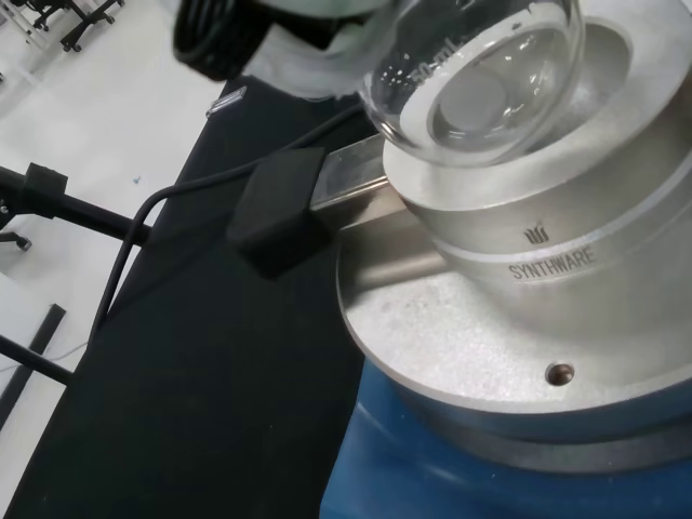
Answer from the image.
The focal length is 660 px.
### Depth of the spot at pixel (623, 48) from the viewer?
Its depth is about 15.3 centimetres.

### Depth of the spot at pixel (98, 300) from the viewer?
Its depth is about 241.2 centimetres.

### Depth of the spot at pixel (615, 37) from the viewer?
Its depth is about 15.6 centimetres.

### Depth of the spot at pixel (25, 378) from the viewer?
Its depth is about 228.9 centimetres.

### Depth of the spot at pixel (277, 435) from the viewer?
Its depth is about 30.6 centimetres.

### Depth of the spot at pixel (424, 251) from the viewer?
Its depth is about 18.3 centimetres.

